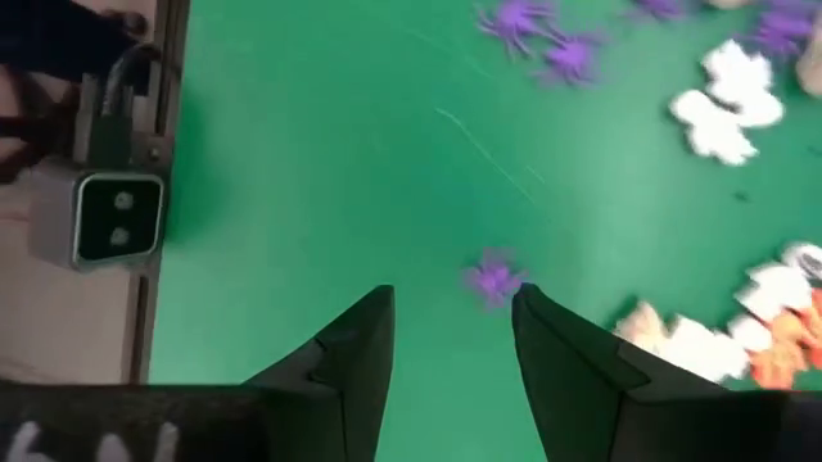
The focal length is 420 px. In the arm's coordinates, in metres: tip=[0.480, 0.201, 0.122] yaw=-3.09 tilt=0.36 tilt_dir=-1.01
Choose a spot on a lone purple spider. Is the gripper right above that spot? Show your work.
Lone purple spider: at (493, 276)
Spot straight below the gripper: (469, 262)
Offset right in the picture ≈ 0.012 m
Offset up in the picture ≈ -0.007 m
Picture right, in the arm's axes = (cos(yaw), sin(yaw)) = (cos(-3.09), sin(-3.09)) = (-0.999, -0.052)
Picture up, in the arm's axes = (-sin(yaw), cos(yaw)) = (0.052, -0.999)
Move = offset right × picture right + offset up × picture up = 0.012 × (-0.999, -0.052) + (-0.007) × (0.052, -0.999) = (-0.012, 0.006) m
Goal = tip + move = (0.480, 0.201) + (-0.012, 0.006) = (0.468, 0.207) m
Distance to move = √((-0.012)² + 0.006²) = 0.013 m
Lined up (within 0.02 m)? 0.013 < 0.02, so yes
